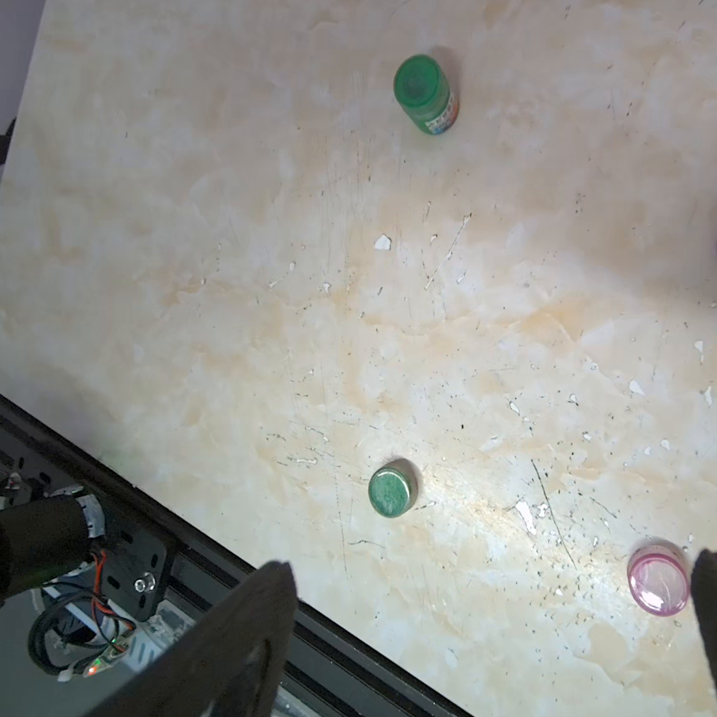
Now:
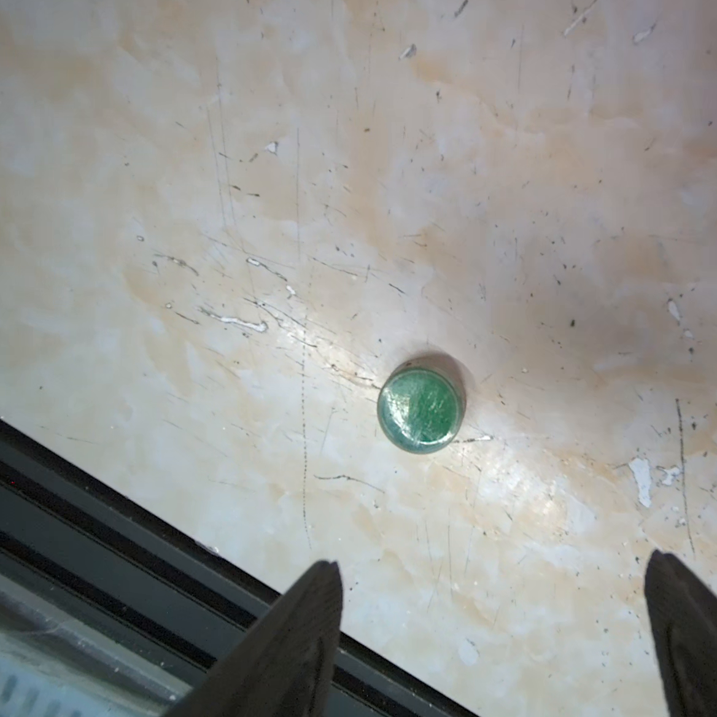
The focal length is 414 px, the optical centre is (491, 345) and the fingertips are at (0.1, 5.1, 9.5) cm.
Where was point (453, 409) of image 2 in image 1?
[405, 488]
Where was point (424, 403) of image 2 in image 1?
[390, 488]
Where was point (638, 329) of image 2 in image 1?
[498, 422]
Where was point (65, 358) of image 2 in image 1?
[232, 496]
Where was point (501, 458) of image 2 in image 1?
[442, 515]
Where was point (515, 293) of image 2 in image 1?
[430, 416]
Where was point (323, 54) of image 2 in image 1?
[327, 326]
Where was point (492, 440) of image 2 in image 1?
[435, 504]
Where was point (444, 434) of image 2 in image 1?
[403, 503]
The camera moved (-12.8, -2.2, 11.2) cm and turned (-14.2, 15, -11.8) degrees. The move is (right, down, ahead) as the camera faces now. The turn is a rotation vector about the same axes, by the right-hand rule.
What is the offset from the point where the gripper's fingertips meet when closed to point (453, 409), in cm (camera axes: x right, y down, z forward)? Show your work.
Same point in image 1: (405, 488)
Lens distortion: small
Corrected for the turn = (405, 488) rotated by (14.2, -15, 11.8) degrees = (271, 356)
Shift in x = 271 − 453 = -182 px
Pixels from centre = 271 − 491 = -220 px
Depth = (focal length × move right − pixels from centre × move ahead) / shift = (414 × (-12.8) − (-220) × 11.2) / (-182) = (-5299.2 − (-2464)) / (-182) = -2835.2 / (-182) = 15.6 cm
Right of the camera = (x − centre x) × depth / focal length = (453 − 491) × 15.6 / 414 = -1.4 cm
Down from the camera = (y − centre y) × depth / focal length = (409 − 345) × 15.6 / 414 = 2.4 cm
From the fingertips = (right, down, depth) − fingertips = (-1.4, 2.4, 15.6) − (0.1, 5.1, 9.5) = (-1.5, -2.7, 6.1) cm
Between the fingers? no
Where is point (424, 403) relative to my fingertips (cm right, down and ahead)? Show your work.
Same point in image 1: (390, 488)
Lens distortion: small
Corrected for the turn = (390, 488) rotated by (14.2, -15, 11.8) degrees = (254, 354)
Shift in x = 254 − 424 = -170 px
Pixels from centre = 254 − 491 = -237 px
Depth = (focal length × move right − pixels from centre × move ahead) / shift = (414 × (-12.8) − (-237) × 11.2) / (-170) = (-5299.2 − (-2654.4)) / (-170) = -2644.8 / (-170) = 15.6 cm
Right of the camera ≈ -2.5 cm
Down from the camera ≈ 2.0 cm
From the fingertips = (right, down, depth) − fingertips = (-2.5, 2.0, 15.6) − (0.1, 5.1, 9.5) = (-2.6, -3.1, 6.1) cm
Between the fingers? no
